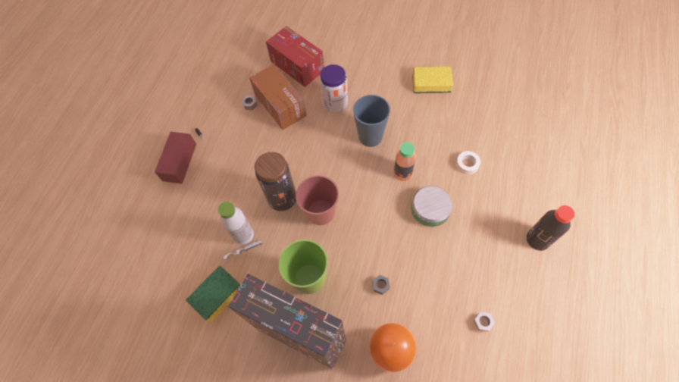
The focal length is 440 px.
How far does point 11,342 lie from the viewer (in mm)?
880

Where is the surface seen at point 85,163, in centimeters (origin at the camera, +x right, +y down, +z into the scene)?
(-60.4, -6.6, 105.7)

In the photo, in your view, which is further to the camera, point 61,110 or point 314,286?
point 61,110

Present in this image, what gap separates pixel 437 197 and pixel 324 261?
28.3cm

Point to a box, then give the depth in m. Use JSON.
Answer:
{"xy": [295, 55], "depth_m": 1.084}

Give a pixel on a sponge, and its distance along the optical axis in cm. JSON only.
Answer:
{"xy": [214, 294], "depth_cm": 86.8}

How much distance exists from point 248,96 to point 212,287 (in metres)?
0.483

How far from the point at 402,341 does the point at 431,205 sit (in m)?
0.294

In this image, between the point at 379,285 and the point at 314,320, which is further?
the point at 379,285

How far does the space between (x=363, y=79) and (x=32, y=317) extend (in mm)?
901

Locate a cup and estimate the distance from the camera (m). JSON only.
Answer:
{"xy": [304, 265], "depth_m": 0.919}

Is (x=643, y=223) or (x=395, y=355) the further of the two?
(x=643, y=223)

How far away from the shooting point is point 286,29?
1.124m

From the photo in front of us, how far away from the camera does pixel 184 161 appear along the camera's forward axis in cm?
101.7

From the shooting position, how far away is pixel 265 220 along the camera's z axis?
972mm

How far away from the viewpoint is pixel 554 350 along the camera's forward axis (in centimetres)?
83.1

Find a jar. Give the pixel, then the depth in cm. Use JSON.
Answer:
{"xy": [276, 180], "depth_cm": 85.6}

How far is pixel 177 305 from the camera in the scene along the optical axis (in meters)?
0.898

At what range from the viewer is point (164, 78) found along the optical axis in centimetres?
116.3

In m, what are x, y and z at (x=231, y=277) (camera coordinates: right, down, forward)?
(-0.214, 0.172, 0.881)

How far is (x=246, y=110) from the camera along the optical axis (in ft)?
3.631
